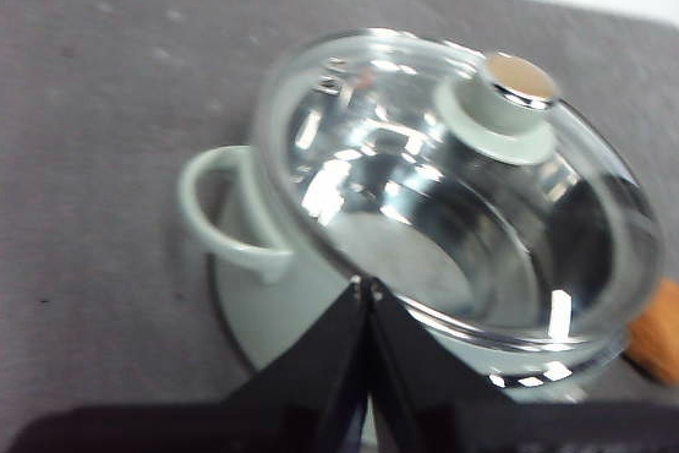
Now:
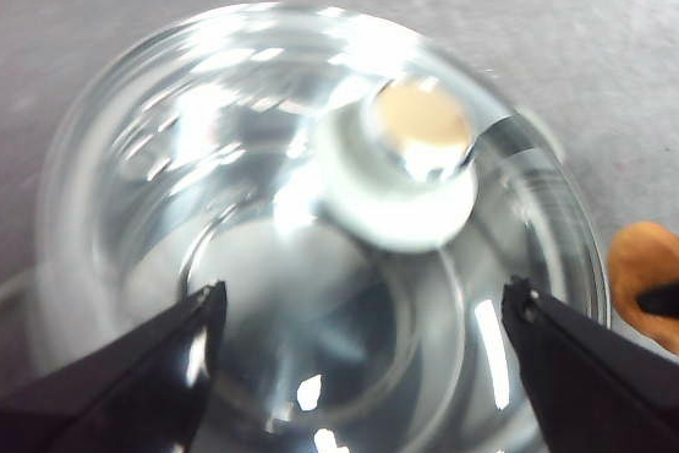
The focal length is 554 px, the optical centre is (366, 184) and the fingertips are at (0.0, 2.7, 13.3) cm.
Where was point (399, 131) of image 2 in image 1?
[505, 83]
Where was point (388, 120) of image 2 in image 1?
[497, 76]
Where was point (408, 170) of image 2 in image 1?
[510, 98]
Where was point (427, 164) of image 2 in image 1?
[523, 97]
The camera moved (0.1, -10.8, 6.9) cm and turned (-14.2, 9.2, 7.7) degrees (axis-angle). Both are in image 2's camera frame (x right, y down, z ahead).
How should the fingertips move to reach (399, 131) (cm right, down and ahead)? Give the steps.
Match in image 1: (505, 83)
Lens distortion: small
Without the rotation = (505, 83) rotated by (14.2, -9.2, -7.7) degrees = (396, -77)
Parallax in y = -77 - 131 = -208 px
Pixels from centre = -77 - 184 = -261 px
Depth = (focal length * move down - pixels from centre * move ahead) / parallax = (554 * (-10.8) - (-261) * 6.9) / (-208) = (-5983.2 - (-1800.9)) / (-208) = -4182.3 / (-208) = 20.1 cm
Right of the camera = (x - centre x) * depth / focal length = (399 - 366) * 20.1 / 554 = 1.2 cm
Down from the camera = (y - centre y) * depth / focal length = (131 - 184) * 20.1 / 554 = -1.9 cm
From the fingertips = (right, down, depth) - fingertips = (1.2, -1.9, 20.1) - (0.0, 2.7, 13.3) = (1.2, -4.6, 6.8) cm
Between the fingers? no
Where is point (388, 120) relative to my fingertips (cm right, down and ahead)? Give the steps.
Match in image 1: (497, 76)
Lens distortion: small
Without the rotation = (497, 76) rotated by (14.2, -9.2, -7.7) degrees = (387, -85)
Parallax in y = -85 - 120 = -205 px
Pixels from centre = -85 - 184 = -269 px
Depth = (focal length * move down - pixels from centre * move ahead) / parallax = (554 * (-10.8) - (-269) * 6.9) / (-205) = (-5983.2 - (-1856.1)) / (-205) = -4127.1 / (-205) = 20.1 cm
Right of the camera = (x - centre x) * depth / focal length = (388 - 366) * 20.1 / 554 = 0.8 cm
Down from the camera = (y - centre y) * depth / focal length = (120 - 184) * 20.1 / 554 = -2.3 cm
From the fingertips = (right, down, depth) - fingertips = (0.8, -2.3, 20.1) - (0.0, 2.7, 13.3) = (0.8, -5.0, 6.8) cm
Between the fingers? no
